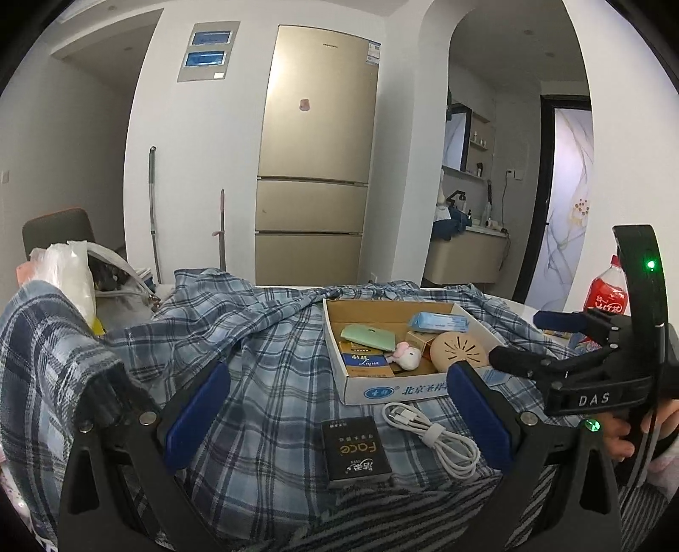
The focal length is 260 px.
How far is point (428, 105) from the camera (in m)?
1.173
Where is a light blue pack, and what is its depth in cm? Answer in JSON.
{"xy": [432, 322], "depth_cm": 32.9}
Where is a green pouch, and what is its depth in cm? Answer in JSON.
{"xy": [382, 340], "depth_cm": 33.3}
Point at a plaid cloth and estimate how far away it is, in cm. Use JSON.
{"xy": [255, 482], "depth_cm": 15.0}
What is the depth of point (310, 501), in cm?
14.5
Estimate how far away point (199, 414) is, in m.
0.075
